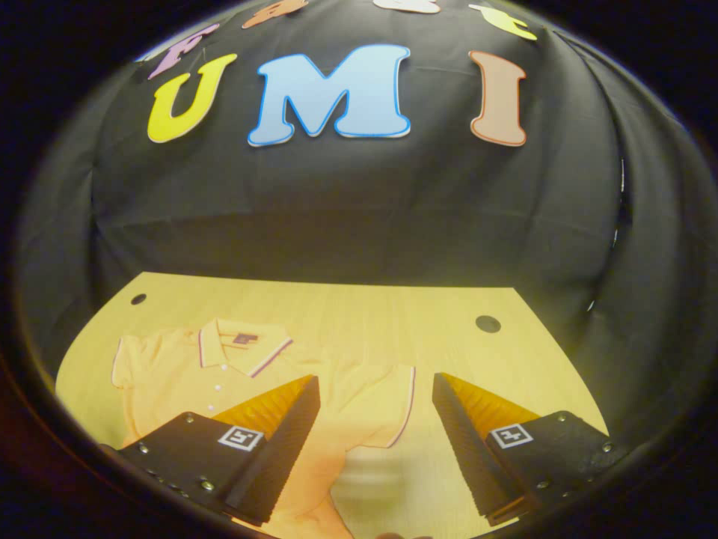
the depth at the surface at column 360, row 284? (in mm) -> 577 millimeters
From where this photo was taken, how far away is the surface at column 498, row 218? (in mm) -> 472 millimeters
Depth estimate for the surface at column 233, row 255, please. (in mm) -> 550 millimeters
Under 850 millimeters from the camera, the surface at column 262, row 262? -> Yes
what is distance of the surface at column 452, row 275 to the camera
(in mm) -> 552 millimeters
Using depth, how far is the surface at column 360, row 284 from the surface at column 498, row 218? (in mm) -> 376 millimeters
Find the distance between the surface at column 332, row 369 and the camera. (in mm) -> 324 millimeters
